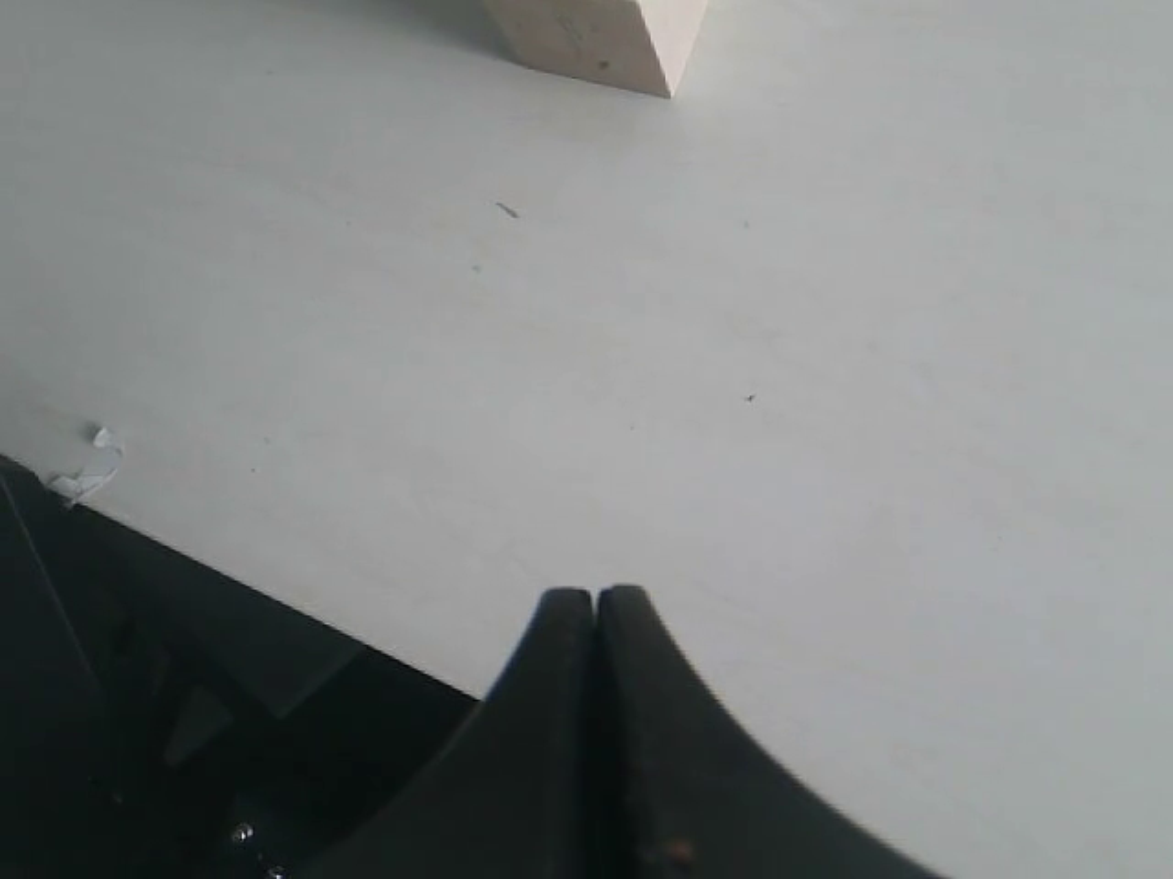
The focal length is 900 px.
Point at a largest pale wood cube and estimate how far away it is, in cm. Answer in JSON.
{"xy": [629, 44], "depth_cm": 38.6}
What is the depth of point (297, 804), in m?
0.424
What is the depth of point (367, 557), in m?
0.430
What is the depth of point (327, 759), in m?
0.429
